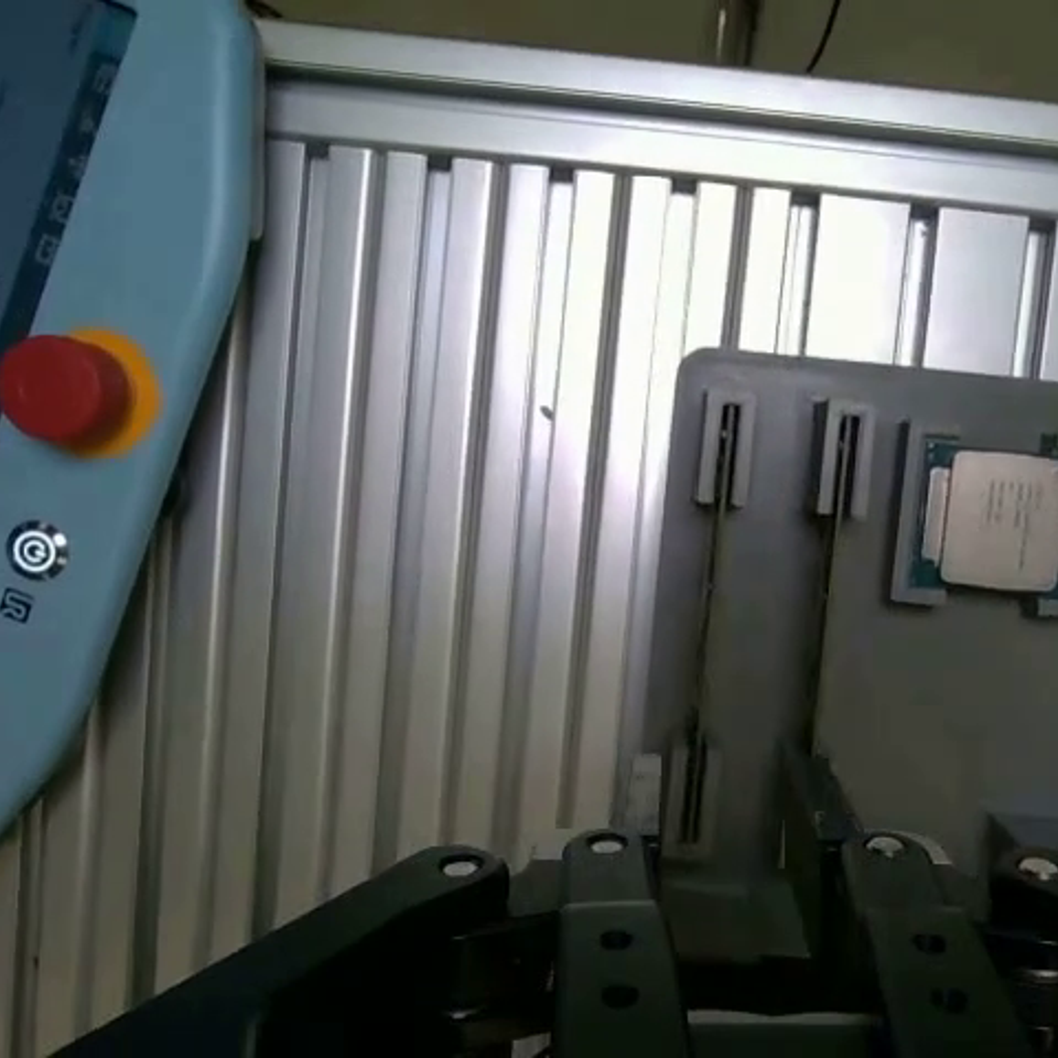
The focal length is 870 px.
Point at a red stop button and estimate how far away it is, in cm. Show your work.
Pixel: (60, 386)
Edges: (46, 440), (79, 341)
Size in the image = √((79 - 46)² + (440 - 341)²) = 104 px
Actual size ≈ 2.8 cm
Depth = focal length · actual size / size in the image = 870 · 2.8 / 104 = 23.4 cm
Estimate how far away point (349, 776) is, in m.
0.294
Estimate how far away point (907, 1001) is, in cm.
7.4
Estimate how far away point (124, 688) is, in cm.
29.2
